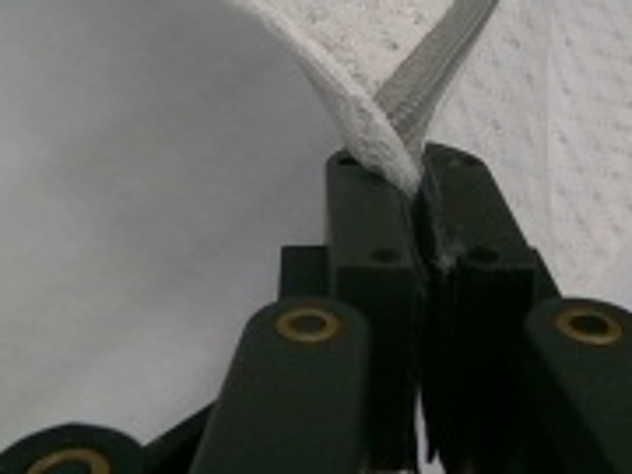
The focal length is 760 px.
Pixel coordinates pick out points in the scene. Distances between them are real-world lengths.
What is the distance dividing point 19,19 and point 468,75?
8.6 centimetres

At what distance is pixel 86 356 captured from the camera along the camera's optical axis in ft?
0.375

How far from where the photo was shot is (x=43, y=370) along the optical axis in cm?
11.2

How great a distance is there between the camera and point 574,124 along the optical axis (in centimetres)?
16.7

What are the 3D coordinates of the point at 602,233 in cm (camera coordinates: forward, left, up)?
(16.4, -6.2, 0.1)

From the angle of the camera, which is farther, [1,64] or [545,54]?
[545,54]

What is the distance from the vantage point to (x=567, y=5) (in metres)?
0.174

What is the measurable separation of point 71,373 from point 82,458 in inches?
2.16

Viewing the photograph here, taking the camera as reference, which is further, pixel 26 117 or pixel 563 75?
pixel 563 75

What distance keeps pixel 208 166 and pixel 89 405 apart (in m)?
0.042

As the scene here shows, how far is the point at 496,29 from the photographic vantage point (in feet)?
0.530

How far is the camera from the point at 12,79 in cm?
11.8

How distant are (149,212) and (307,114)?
3.3cm

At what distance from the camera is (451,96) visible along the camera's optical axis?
14.8 cm

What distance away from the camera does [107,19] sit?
0.413 feet

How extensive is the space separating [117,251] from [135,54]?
3.4 centimetres

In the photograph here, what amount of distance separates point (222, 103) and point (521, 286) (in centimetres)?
7.0

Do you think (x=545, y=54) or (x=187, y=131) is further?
(x=545, y=54)

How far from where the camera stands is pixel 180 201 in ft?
0.411

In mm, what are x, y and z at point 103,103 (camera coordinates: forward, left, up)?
(123, 34, 22)

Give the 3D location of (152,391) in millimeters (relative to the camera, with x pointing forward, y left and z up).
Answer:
(117, 25, -23)
